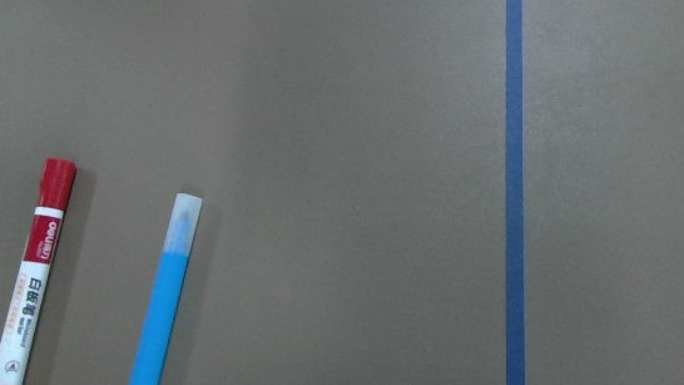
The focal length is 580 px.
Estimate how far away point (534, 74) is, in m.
0.355
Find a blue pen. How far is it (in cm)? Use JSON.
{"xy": [154, 340], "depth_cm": 32.1}
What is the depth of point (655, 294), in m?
0.313
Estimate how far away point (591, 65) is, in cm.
35.3
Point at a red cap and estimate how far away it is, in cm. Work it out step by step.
Location: (59, 171)
Opposite edges: (50, 207), (62, 160)
Size in the image = √((62 - 50)² + (207 - 160)²) = 49 px
Actual size ≈ 3.0 cm
Depth = focal length · actual size / size in the image = 580 · 3.0 / 49 = 35.5 cm
